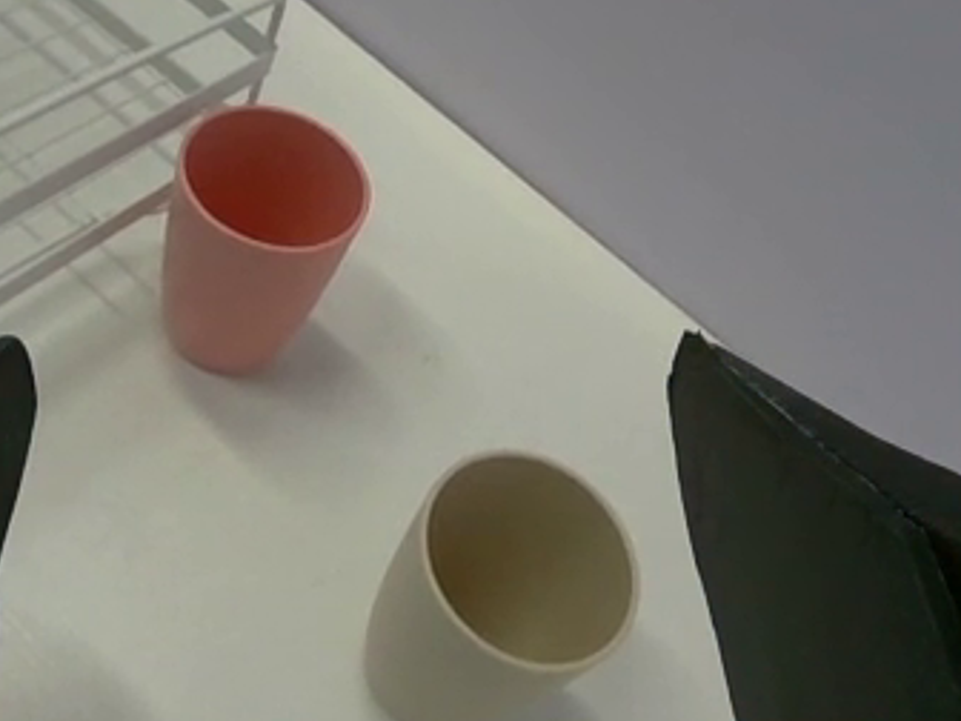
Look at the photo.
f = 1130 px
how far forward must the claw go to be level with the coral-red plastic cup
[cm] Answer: 24.7 cm
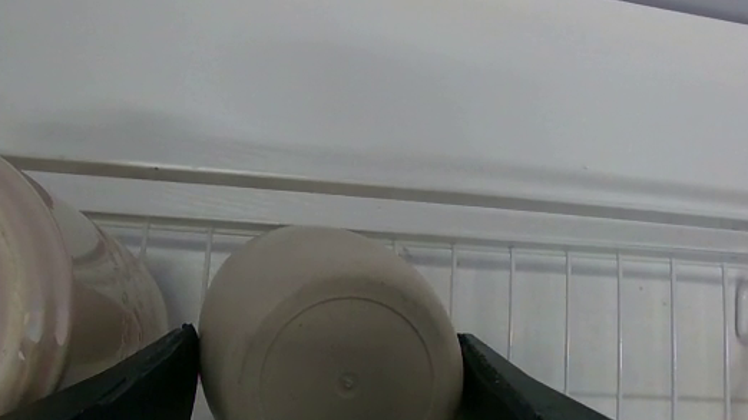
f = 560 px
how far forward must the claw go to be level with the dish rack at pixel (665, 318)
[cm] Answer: 9.8 cm
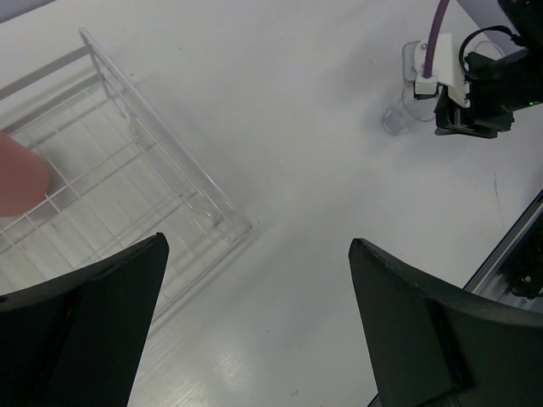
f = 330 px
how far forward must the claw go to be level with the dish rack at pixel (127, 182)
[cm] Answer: 21.0 cm
